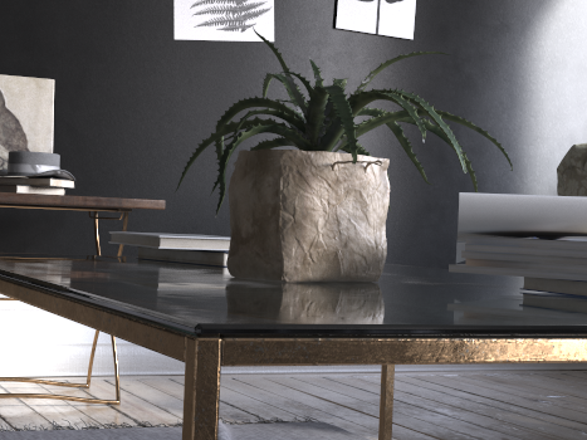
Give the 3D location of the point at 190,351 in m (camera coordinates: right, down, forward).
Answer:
(-0.09, 0.11, 0.93)

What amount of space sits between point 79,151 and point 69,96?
0.23m

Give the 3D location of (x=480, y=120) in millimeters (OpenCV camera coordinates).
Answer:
(878, -472, 5349)

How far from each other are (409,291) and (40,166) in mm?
2427

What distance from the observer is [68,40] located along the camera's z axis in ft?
14.6

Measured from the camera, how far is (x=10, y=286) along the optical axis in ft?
5.05

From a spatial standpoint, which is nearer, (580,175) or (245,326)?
(245,326)

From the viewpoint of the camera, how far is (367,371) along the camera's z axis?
505 centimetres

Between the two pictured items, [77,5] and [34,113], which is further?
[77,5]

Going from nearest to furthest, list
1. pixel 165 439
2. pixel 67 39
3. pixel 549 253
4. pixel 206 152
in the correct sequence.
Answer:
pixel 549 253 → pixel 165 439 → pixel 67 39 → pixel 206 152

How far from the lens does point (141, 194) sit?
459 cm

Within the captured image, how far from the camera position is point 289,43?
16.0 ft

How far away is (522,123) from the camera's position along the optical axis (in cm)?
546

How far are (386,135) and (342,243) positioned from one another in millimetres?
3504

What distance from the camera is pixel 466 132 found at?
5.31 metres

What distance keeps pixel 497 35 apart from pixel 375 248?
3879mm

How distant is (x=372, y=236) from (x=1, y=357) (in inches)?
115

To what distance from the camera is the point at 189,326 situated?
93 centimetres

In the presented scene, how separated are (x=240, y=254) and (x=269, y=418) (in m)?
2.15

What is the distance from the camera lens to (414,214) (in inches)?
204

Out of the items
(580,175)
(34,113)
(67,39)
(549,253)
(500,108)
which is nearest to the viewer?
(549,253)

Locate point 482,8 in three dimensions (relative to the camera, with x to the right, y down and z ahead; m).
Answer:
(0.88, -1.00, 5.34)

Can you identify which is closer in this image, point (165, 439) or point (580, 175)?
point (165, 439)
